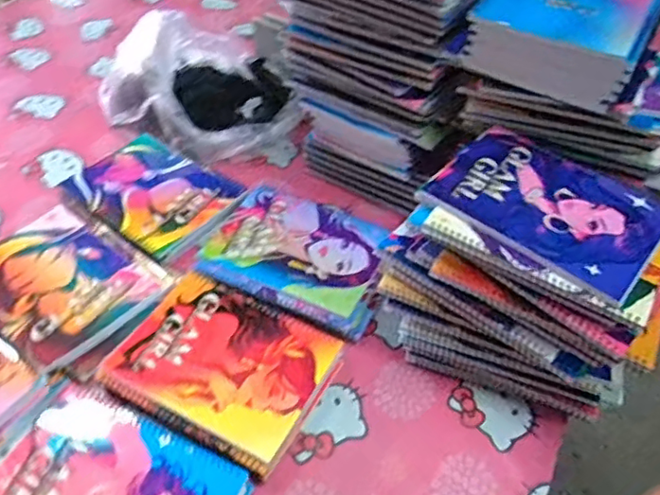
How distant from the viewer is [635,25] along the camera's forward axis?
586mm

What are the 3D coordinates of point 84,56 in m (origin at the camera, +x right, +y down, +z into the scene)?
(-0.443, -0.346, 1.066)

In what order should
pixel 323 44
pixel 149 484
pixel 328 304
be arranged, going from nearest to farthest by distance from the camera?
pixel 149 484, pixel 328 304, pixel 323 44

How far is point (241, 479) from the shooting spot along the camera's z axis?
0.53 m

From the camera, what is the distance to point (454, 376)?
62.8cm

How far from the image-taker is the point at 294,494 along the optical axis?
0.55 meters

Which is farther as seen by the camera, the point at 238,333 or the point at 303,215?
the point at 303,215

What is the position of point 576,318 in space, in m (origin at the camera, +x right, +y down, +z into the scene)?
(0.209, 0.060, 0.507)

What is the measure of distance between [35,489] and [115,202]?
35.5cm

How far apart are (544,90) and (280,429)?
41.8 cm

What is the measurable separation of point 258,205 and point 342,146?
0.455ft

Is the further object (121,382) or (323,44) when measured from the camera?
(323,44)

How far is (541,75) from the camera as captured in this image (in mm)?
573

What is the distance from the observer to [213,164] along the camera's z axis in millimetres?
848

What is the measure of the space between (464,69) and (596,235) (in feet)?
0.74

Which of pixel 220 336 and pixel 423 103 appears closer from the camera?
pixel 220 336

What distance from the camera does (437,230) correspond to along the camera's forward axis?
53.9 cm

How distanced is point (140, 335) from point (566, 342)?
1.368ft

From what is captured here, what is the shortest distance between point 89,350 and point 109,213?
0.637ft

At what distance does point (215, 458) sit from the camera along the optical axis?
21.27 inches

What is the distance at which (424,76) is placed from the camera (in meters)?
0.67

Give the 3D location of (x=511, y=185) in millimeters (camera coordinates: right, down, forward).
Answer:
(176, -61, 574)

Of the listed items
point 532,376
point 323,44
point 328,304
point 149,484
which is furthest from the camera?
point 323,44
